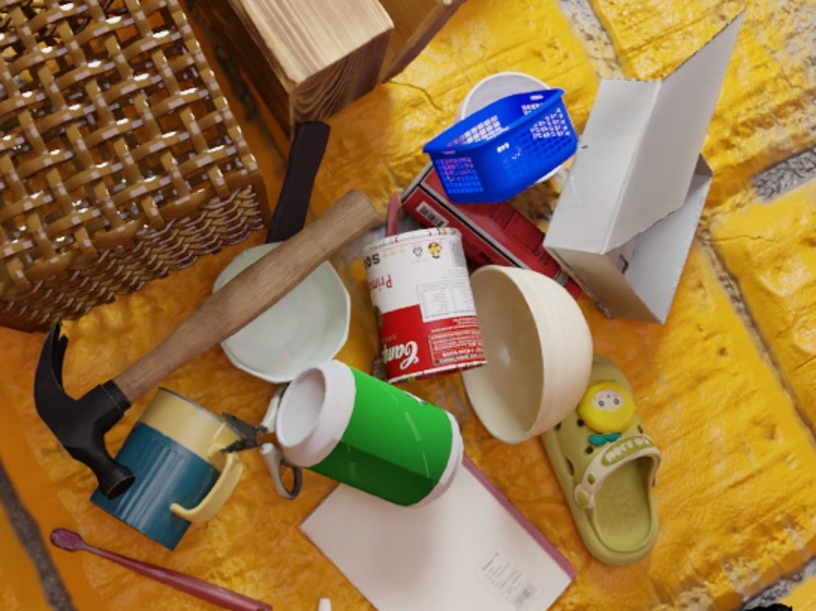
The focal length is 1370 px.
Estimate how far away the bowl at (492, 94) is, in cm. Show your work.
Edge pixels: (468, 91), (566, 169)
Real size ~ 11.2 cm
Apparent size = sqrt((566 - 468)**2 + (169 - 91)**2) = 125 px
Distance from the camera = focal length * real size / apparent size = 1370 * 11.2 / 125 = 122.8 cm
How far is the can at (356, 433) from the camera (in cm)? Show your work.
Edge pixels: (279, 398), (454, 474)
Real size ~ 15.4 cm
Apparent size = sqrt((454 - 279)**2 + (474 - 398)**2) = 191 px
Distance from the camera = focal length * real size / apparent size = 1370 * 15.4 / 191 = 110.5 cm
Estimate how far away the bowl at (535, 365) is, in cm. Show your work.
Edge pixels: (518, 268), (518, 444)
Real size ~ 14.9 cm
Apparent size = 444 - 268 = 176 px
Distance from the camera = focal length * real size / apparent size = 1370 * 14.9 / 176 = 116.0 cm
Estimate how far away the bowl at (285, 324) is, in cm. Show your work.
Edge pixels: (279, 243), (279, 383)
Real size ~ 11.7 cm
Apparent size = 383 - 243 = 140 px
Distance from the camera = focal length * real size / apparent size = 1370 * 11.7 / 140 = 114.5 cm
